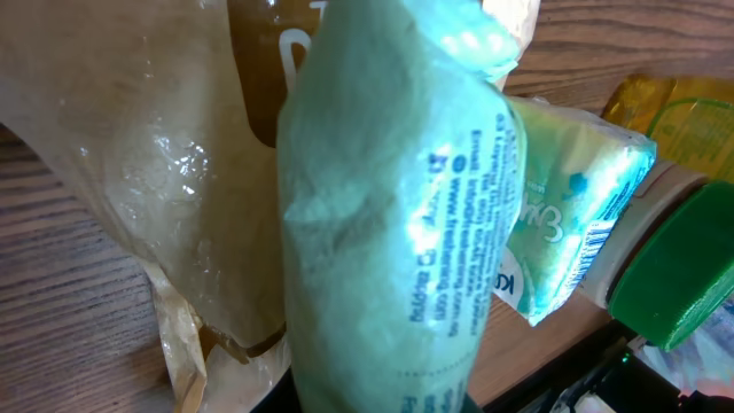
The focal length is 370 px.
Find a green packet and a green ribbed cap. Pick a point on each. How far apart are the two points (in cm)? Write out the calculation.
Green packet: at (590, 156), depth ≈ 11.2 cm
Green ribbed cap: at (677, 282), depth ≈ 12.2 cm
Difference across the image ≈ 5.3 cm
Depth difference = 12.2 - 11.2 = 1.0 cm
Straight-line distance = √(difference across the image² + depth difference²) = √(5.3² + 1.0²) = 5.4 cm
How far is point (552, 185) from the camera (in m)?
0.12
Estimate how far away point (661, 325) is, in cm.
12.8
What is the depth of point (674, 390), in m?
0.37
